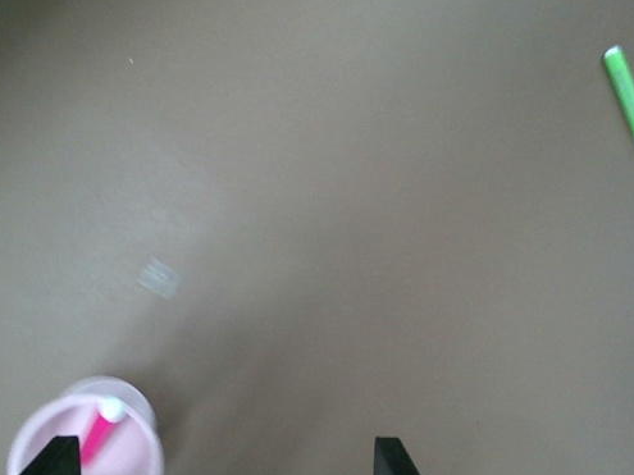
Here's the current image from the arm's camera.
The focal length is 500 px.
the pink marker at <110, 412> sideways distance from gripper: 0.085 meters to the left
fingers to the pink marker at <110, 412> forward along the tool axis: 0.145 meters
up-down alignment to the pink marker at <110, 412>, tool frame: 0.048 meters down
